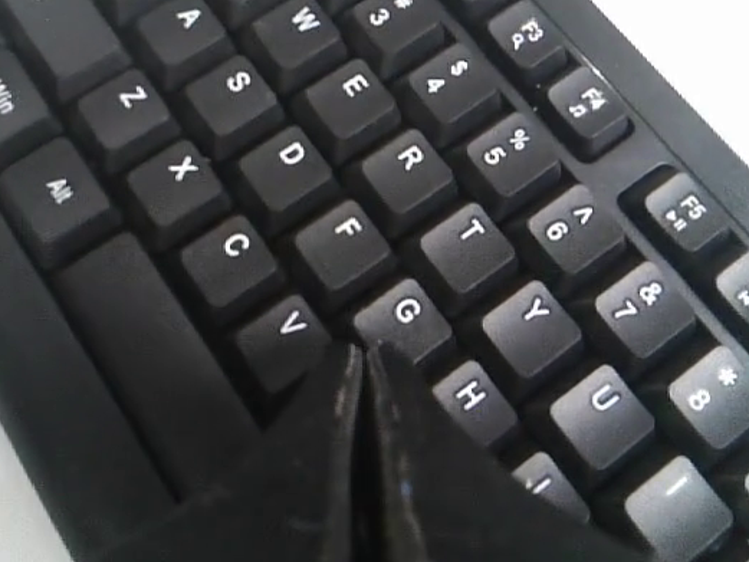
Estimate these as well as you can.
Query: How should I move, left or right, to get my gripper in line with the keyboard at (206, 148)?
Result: Hmm, left.
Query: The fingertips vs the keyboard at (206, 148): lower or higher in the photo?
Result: In the photo, the fingertips appear lower than the keyboard at (206, 148).
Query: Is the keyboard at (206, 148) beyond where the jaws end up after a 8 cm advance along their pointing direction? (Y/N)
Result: N
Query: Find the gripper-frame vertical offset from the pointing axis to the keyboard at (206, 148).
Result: You'd move 4.1 cm up.
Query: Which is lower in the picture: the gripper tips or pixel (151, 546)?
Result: In the picture, pixel (151, 546) appears lower than the gripper tips.
